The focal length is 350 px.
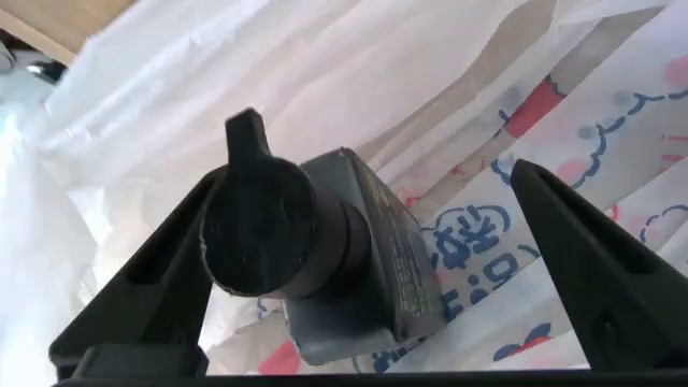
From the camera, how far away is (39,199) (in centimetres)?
10.7

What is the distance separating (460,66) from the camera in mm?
189

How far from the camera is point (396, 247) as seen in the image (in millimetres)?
112

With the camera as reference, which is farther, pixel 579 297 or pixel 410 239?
pixel 410 239

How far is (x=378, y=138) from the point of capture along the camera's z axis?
20.5cm

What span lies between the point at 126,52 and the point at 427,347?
16.9 cm

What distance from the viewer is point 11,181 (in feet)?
0.330

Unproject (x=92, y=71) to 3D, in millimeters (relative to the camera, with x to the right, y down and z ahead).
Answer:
(-74, -35, 102)

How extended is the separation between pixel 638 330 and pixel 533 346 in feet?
0.292

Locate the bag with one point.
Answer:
[462, 87]

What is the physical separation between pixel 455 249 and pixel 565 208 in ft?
0.312

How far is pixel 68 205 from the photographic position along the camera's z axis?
11.6 centimetres

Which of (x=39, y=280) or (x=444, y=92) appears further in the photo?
(x=444, y=92)

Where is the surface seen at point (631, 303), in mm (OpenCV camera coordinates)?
(55, 22, 67)

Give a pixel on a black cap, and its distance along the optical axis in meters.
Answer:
[344, 253], 0.083 meters

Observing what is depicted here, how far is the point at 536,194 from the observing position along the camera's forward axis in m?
0.101

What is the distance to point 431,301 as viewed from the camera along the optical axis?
0.469ft

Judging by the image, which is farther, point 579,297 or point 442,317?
point 442,317

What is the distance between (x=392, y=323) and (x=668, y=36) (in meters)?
0.196
